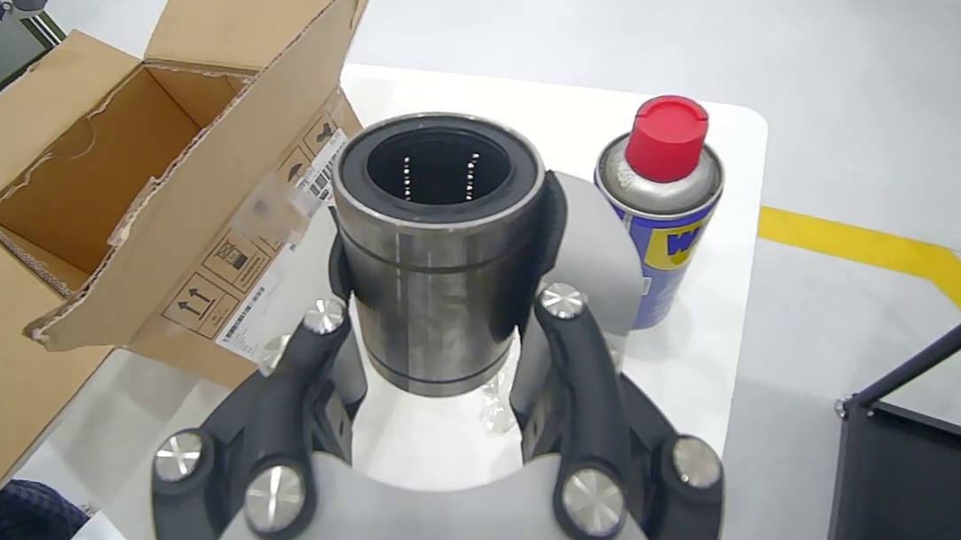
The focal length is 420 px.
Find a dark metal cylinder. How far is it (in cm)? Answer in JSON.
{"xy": [425, 178], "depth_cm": 11.8}
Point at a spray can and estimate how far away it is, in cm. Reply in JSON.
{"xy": [660, 174], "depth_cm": 20.2}
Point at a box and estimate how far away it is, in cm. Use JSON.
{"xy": [92, 180], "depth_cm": 45.9}
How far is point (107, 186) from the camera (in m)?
0.473
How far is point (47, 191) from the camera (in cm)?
42.4
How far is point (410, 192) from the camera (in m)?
0.119
